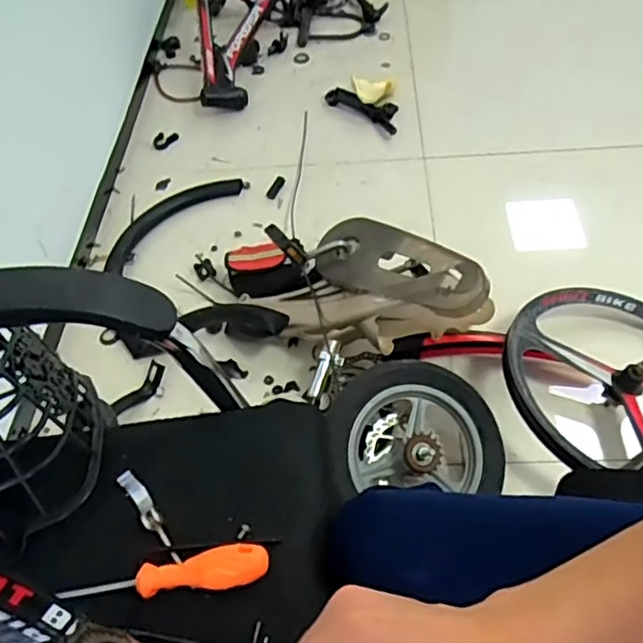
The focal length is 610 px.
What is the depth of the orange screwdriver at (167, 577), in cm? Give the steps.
Edge pixels: (58, 598), (268, 548)
Real span across the view ≈ 17.5 cm
Span in the image = √((268 − 58)² + (598 − 548)²) = 216 px
Depth = focal length × real span / span in the image = 610 × 17.5 / 216 = 49.4 cm
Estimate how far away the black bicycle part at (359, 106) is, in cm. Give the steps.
Edge pixels: (325, 95), (397, 130)
Real span across the view ≈ 21.2 cm
Span in the image = √((397 − 325)² + (130 − 95)²) = 80 px
Depth = focal length × real span / span in the image = 610 × 21.2 / 80 = 161.7 cm
